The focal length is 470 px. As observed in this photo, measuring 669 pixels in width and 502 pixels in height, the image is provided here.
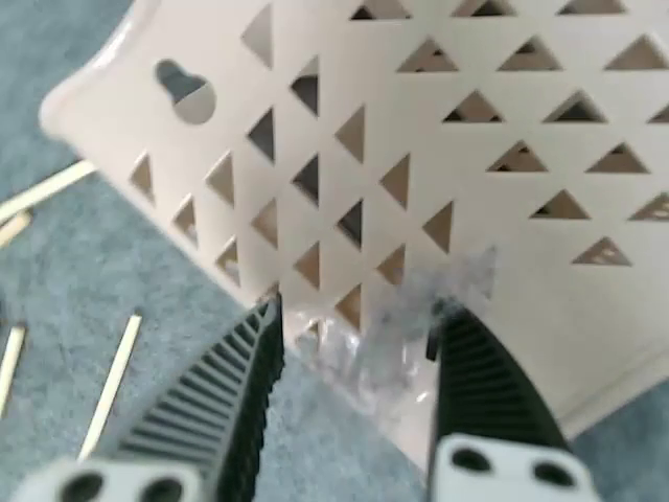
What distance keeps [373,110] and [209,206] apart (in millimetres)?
64

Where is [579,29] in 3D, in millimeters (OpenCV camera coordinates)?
(65, -55, 121)

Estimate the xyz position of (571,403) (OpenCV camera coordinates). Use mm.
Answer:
(83, 52, 160)

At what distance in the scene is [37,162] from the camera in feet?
0.595

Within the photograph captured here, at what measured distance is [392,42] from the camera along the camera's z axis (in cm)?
13.1

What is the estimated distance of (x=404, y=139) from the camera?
0.140 metres

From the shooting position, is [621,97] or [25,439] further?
[25,439]

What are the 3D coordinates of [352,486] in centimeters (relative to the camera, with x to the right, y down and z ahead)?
(1.2, 10.5, 21.0)

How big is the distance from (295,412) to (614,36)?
170mm

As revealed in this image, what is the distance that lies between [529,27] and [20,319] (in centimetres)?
20.9

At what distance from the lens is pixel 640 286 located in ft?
0.467

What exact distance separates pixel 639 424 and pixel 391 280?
0.129 metres

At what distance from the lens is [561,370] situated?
0.157 metres

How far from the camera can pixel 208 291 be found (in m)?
0.188

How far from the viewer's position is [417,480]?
0.678 ft

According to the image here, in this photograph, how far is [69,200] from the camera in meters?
0.179

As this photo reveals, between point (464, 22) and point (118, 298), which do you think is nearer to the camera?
point (464, 22)

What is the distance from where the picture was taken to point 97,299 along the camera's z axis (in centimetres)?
19.0

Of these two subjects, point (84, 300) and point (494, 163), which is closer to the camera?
point (494, 163)

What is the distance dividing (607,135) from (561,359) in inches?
2.82

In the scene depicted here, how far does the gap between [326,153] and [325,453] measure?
0.132 metres
